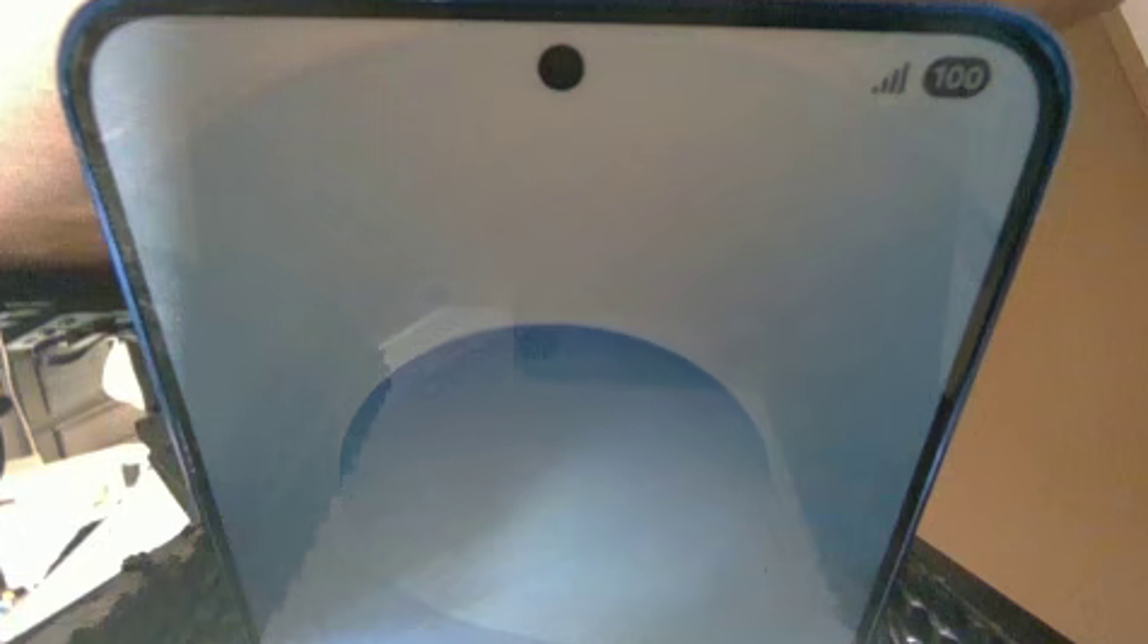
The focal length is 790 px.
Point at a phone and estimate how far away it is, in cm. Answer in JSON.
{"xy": [567, 235], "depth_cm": 6.7}
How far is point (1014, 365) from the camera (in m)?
0.83
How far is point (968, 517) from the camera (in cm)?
84.1
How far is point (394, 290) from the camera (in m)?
0.07
